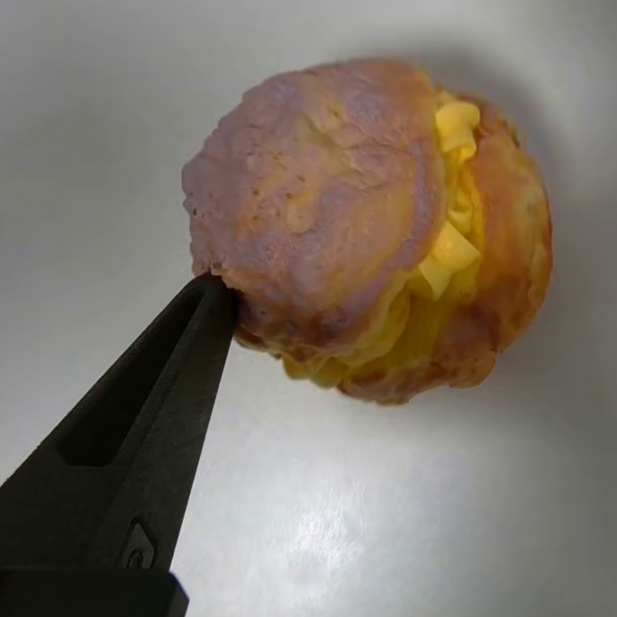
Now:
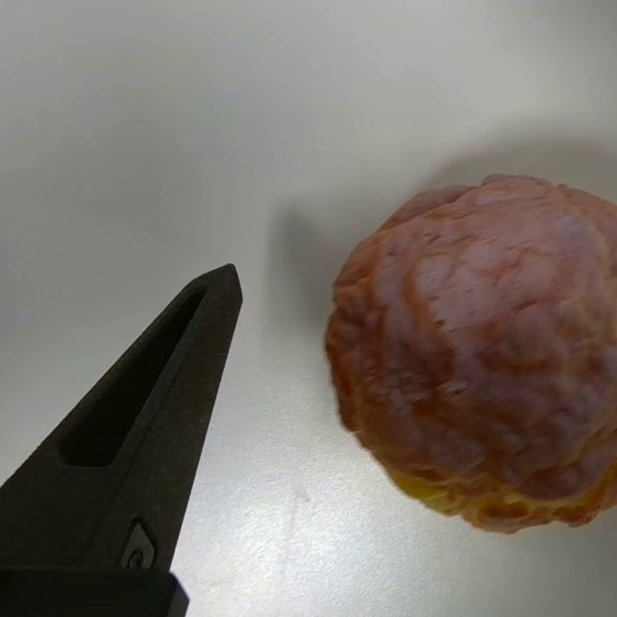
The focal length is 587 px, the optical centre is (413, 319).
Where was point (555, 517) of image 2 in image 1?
[436, 375]
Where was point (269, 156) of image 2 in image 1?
[179, 96]
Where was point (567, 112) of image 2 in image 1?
[445, 30]
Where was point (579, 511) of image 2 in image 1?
[453, 362]
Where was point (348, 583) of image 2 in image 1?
[283, 488]
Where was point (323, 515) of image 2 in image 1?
[255, 425]
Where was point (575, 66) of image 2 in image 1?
out of view
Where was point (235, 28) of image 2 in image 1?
out of view
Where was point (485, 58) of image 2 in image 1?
out of view
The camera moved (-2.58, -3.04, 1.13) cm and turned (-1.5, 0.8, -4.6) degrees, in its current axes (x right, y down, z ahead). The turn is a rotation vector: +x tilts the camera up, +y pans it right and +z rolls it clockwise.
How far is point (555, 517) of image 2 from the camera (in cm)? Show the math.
Match in image 1: (436, 375)
Lens distortion: small
Corrected for the turn = (436, 375) rotated by (1.5, -0.8, 4.6) degrees = (424, 361)
Disparity in y = 361 - 517 = -156 px
Pixels from centre = 361 - 319 = 42 px
Depth = (focal length * move down - pixels from centre * move ahead) / disparity = (587 * (-3.04) - 42 * 1.13) / (-156) = (-1784.48 - 47.46) / (-156) = -1831.94 / (-156) = 11.7 cm
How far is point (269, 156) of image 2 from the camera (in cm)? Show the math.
Match in image 1: (179, 96)
Lens distortion: small
Corrected for the turn = (179, 96) rotated by (1.5, -0.8, 4.6) degrees = (186, 58)
Disparity in y = 58 - 156 = -98 px
Pixels from centre = 58 - 319 = -261 px
Depth = (focal length * move down - pixels from centre * move ahead) / disparity = (587 * (-3.04) - (-261) * 1.13) / (-98) = (-1784.48 - (-294.93)) / (-98) = -1489.55 / (-98) = 15.2 cm
